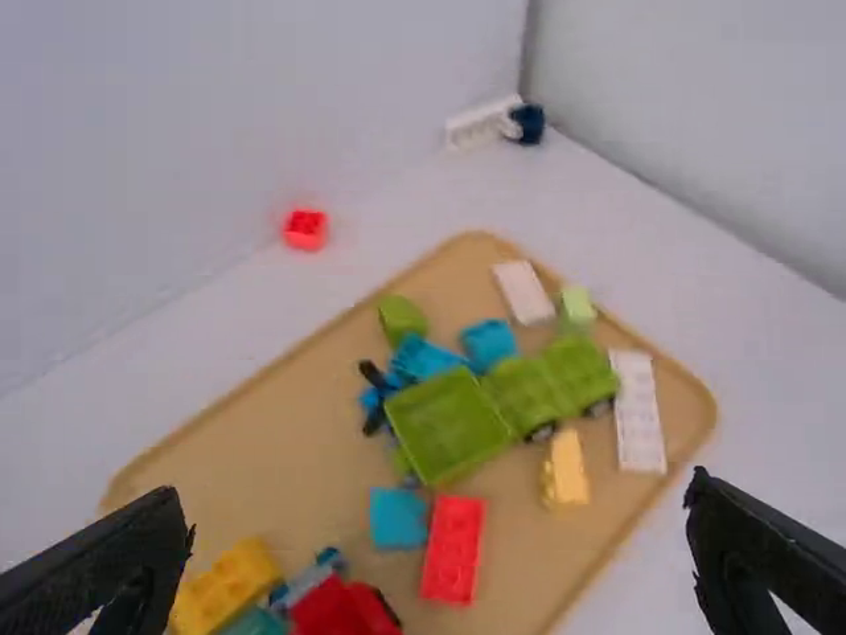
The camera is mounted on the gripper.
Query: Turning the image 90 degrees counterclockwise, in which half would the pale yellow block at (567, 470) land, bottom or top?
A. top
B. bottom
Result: A
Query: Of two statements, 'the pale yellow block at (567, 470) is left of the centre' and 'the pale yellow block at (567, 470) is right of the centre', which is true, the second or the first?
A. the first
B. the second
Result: B
